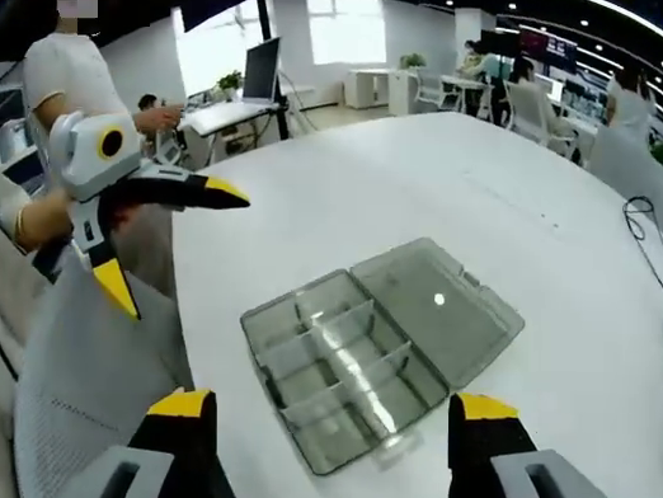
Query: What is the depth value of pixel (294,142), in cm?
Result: approximately 75.4 cm
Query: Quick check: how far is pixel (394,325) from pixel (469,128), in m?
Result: approximately 0.887 m
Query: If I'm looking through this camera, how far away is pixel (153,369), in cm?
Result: approximately 22.4 cm
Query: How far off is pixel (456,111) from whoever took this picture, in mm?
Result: approximately 2914 mm
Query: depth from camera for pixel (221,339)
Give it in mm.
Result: approximately 270 mm
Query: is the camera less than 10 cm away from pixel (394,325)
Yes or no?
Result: no
